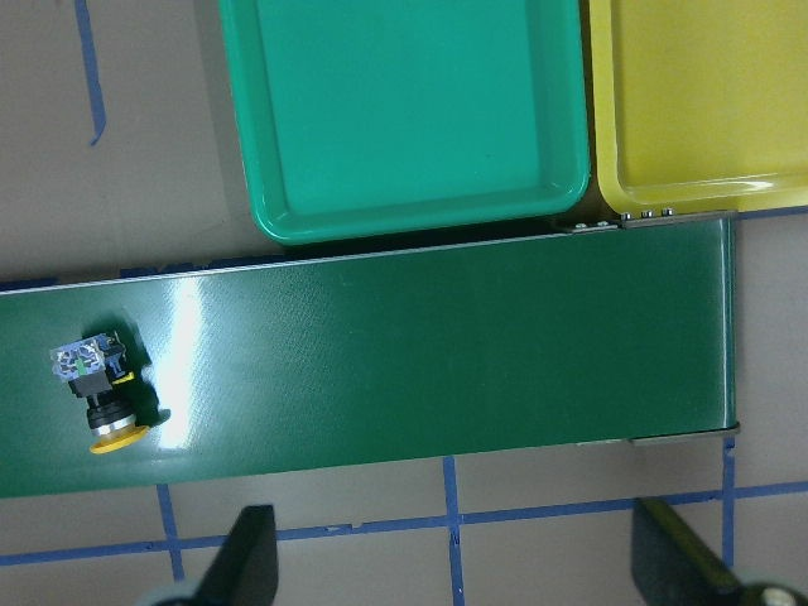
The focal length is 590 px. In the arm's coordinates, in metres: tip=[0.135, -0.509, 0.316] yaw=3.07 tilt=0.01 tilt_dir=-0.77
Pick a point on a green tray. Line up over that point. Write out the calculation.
Green tray: at (392, 116)
Where the gripper would land: (426, 347)
Gap right in the picture ≈ -0.021 m
Gap up in the picture ≈ 0.169 m
Picture right, in the arm's axes = (cos(yaw), sin(yaw)) = (cos(3.07), sin(3.07)) = (-0.997, 0.072)
Picture up, in the arm's axes = (-sin(yaw), cos(yaw)) = (-0.072, -0.997)
Move = gap right · picture right + gap up · picture up = -0.021 · (-0.997, 0.072) + 0.169 · (-0.072, -0.997) = (0.009, -0.170) m
Target = tip + move = (0.135, -0.509) + (0.009, -0.170) = (0.144, -0.679) m
Length of the move = √(0.009² + (-0.170)²) = 0.170 m
Lined up before moving (within 0.02 m)? 0.170 ≥ 0.02, so no
